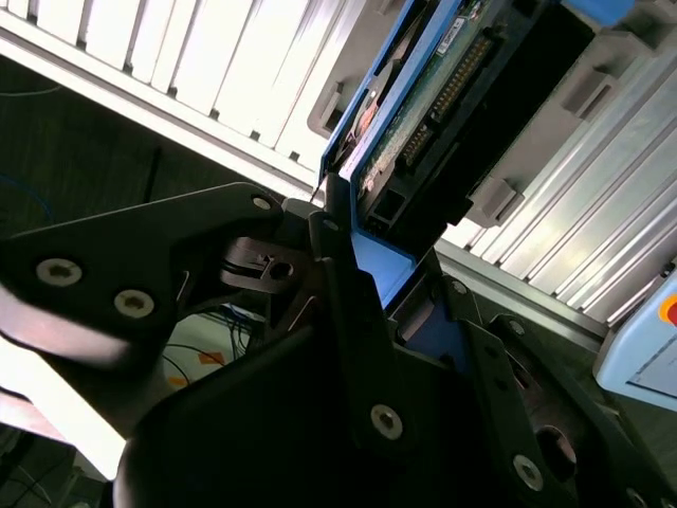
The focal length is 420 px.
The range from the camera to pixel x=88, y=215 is 134.7 cm.
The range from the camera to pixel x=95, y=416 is 6.2 cm.
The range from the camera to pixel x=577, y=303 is 46.1 cm.
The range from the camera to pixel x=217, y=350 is 143.0 cm.
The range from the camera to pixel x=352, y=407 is 6.5 cm.
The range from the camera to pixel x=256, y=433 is 6.1 cm.
